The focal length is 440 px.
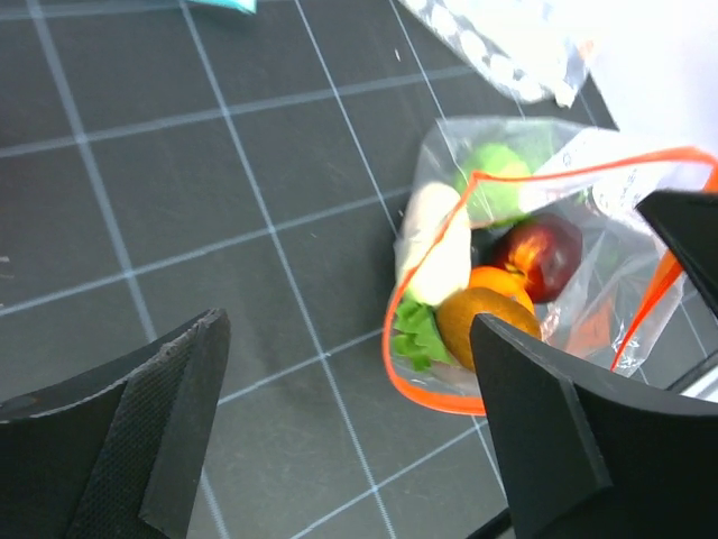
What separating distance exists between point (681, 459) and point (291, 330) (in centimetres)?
30.1

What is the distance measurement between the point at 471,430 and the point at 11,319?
34.8 centimetres

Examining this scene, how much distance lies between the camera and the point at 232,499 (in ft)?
0.982

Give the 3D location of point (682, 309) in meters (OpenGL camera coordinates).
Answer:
(0.370, -0.043, -0.500)

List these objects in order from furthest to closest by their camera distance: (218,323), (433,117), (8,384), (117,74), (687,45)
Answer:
(687,45), (433,117), (117,74), (8,384), (218,323)

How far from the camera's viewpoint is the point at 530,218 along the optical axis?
14.90 inches

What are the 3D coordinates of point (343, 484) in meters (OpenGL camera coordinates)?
(-0.012, -0.158, -0.327)

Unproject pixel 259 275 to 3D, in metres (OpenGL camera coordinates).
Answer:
(-0.078, -0.003, -0.342)

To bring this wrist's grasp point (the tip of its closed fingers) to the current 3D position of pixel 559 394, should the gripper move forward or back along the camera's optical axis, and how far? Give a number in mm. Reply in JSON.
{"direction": "back", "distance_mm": 62}

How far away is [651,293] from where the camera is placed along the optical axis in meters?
0.211

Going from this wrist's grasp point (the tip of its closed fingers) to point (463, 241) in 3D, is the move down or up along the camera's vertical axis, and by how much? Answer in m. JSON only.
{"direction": "up", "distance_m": 0.041}

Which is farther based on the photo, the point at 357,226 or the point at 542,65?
the point at 542,65

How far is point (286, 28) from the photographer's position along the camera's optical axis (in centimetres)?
40.5

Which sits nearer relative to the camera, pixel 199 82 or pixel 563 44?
pixel 199 82

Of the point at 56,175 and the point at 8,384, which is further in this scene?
the point at 56,175

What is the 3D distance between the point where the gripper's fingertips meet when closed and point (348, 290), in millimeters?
215

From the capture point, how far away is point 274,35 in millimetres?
399

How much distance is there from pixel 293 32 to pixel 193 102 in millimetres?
123

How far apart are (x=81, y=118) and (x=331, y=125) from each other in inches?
7.73

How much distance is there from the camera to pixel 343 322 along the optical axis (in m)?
0.357

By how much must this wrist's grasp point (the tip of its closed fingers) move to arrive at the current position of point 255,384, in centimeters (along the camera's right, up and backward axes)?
(-7.3, -6.4, -17.3)

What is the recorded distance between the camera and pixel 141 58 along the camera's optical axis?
1.151ft

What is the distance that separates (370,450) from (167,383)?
0.269 meters

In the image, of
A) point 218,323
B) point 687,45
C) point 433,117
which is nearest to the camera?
point 218,323

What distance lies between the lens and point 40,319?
0.937 feet

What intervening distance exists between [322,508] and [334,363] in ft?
0.341

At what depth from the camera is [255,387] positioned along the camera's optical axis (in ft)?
1.055
